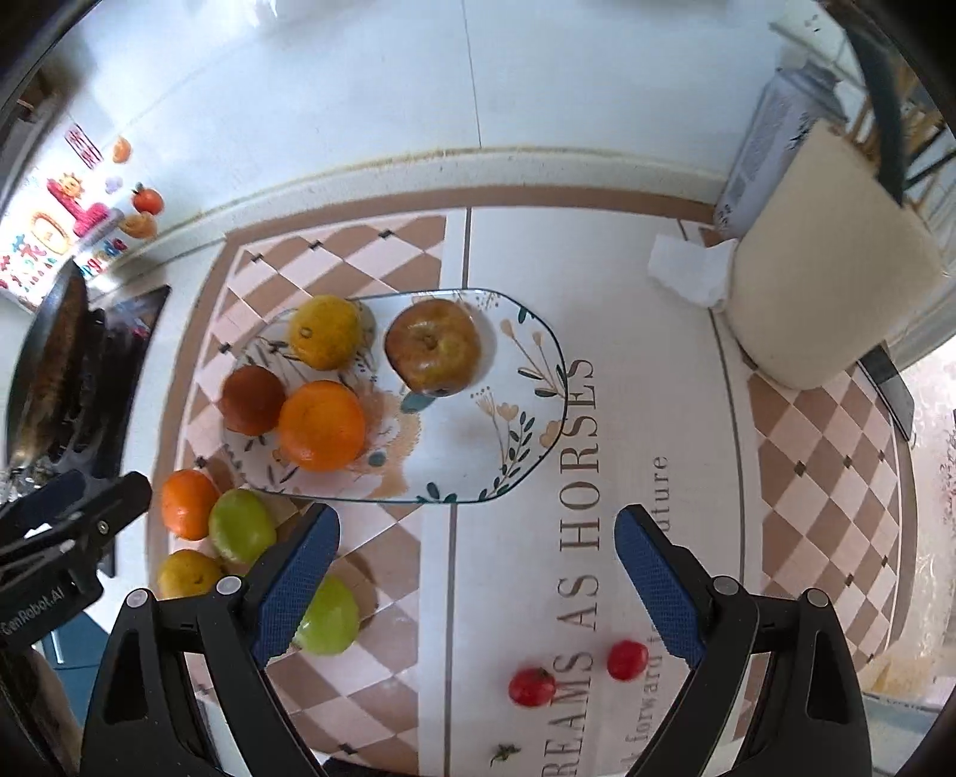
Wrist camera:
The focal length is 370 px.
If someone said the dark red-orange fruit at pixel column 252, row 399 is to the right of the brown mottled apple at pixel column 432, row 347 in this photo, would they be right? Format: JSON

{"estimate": "no"}

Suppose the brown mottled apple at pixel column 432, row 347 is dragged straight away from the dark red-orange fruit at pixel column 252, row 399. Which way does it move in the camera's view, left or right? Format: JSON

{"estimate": "right"}

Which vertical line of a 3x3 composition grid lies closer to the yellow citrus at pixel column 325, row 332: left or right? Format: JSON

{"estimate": "left"}

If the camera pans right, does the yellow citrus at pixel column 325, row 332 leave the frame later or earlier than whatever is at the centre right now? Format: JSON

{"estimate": "earlier"}

